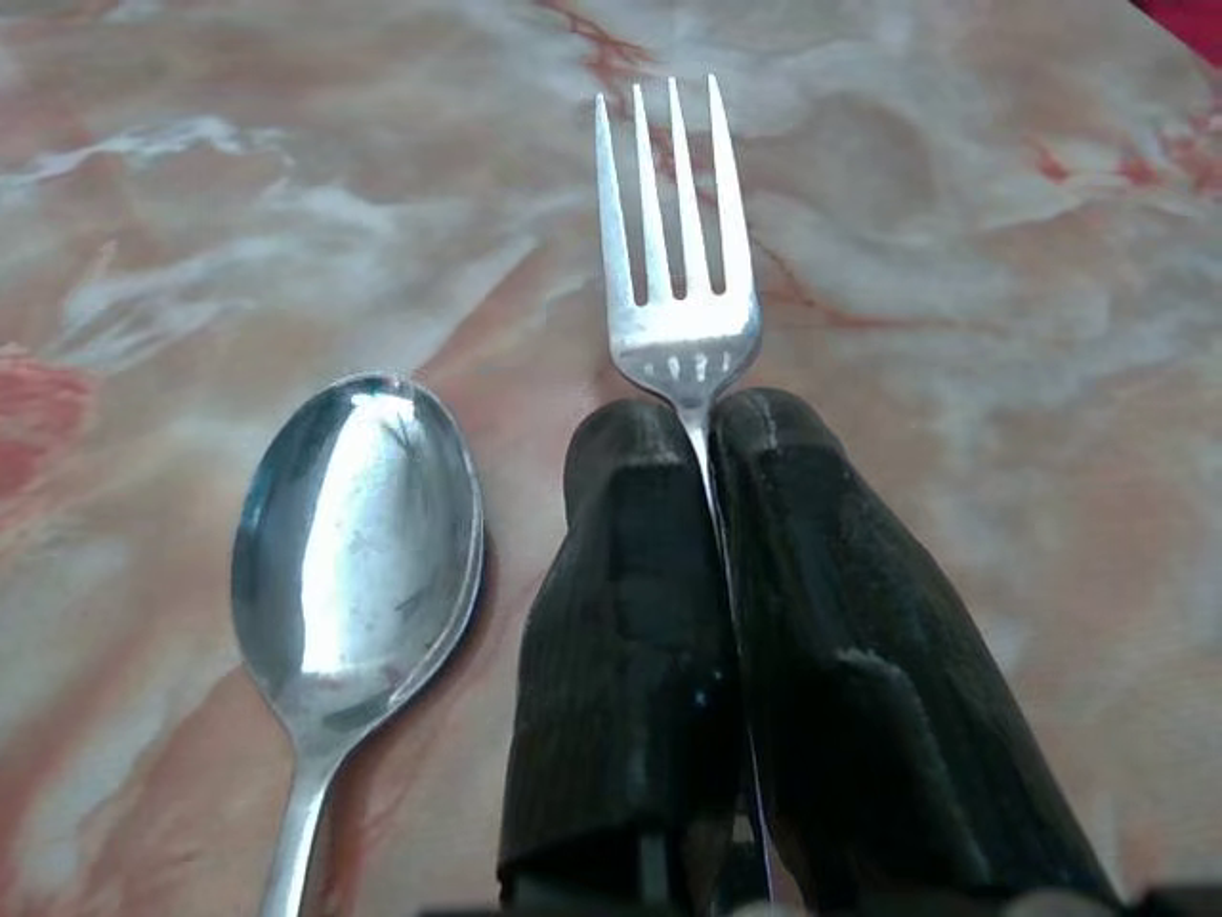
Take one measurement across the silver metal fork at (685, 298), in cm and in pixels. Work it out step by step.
Physical span ~ 2.6 cm
Edge pixels: (608, 305), (754, 293)
Apparent span = sqrt((754 - 608)**2 + (305 - 293)**2) = 146 px
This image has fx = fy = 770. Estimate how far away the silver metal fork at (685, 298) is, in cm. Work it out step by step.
Depth = focal length * physical span / apparent span = 770 * 2.6 / 146 = 13.7 cm
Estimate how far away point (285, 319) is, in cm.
18.0
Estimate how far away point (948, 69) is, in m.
0.259
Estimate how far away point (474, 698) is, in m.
0.123
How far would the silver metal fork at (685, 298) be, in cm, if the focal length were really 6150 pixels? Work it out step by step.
Depth = focal length * physical span / apparent span = 6150 * 2.6 / 146 = 109.5 cm
